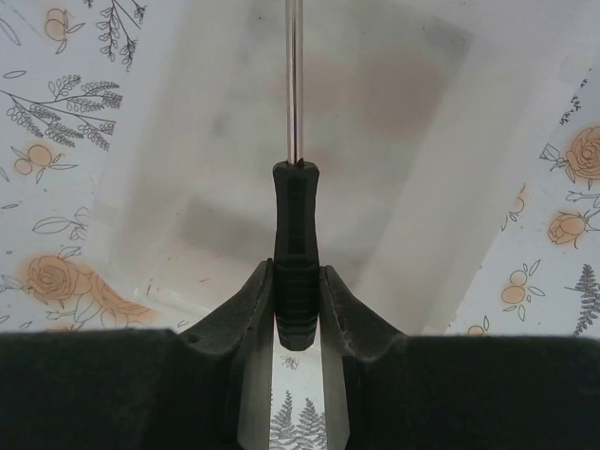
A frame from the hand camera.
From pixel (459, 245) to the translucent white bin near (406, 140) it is 63 mm.
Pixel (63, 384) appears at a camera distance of 32 mm.
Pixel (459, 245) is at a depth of 198 mm.
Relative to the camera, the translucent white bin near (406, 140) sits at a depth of 183 mm.
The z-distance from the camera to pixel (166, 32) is 173 mm.
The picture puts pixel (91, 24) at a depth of 172 mm.
